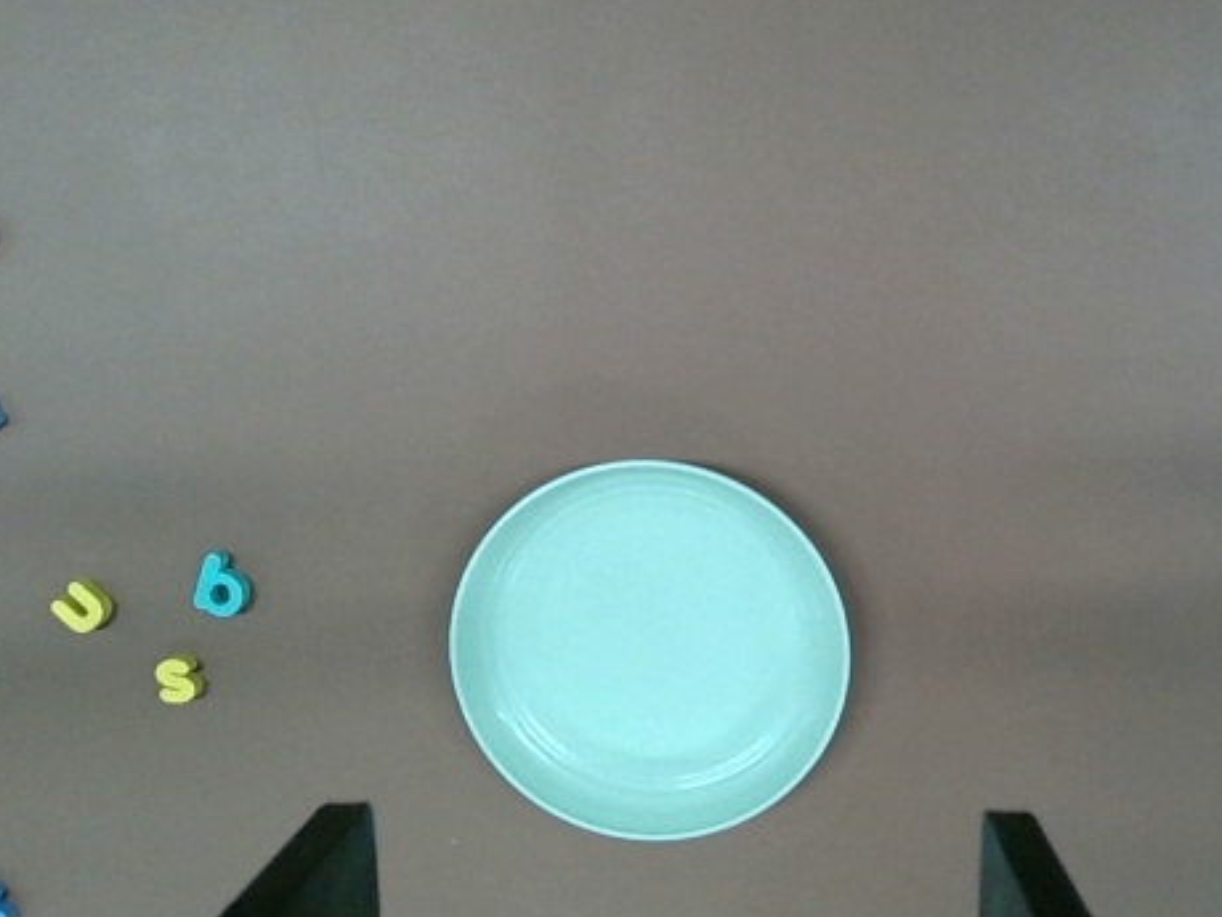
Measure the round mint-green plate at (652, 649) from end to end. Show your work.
Physical size ≈ 19.9 cm
Edge pixels: (450, 651), (851, 651)
Size in the image = 851 - 450 = 401 px
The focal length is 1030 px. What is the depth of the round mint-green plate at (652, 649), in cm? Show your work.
Depth = focal length · physical size / size in the image = 1030 · 19.9 / 401 = 51.1 cm
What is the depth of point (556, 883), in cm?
56.1
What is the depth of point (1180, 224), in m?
0.481
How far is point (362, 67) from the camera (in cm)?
48.3
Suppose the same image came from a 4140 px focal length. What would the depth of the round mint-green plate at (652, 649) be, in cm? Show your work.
Depth = focal length · physical size / size in the image = 4140 · 19.9 / 401 = 205.5 cm
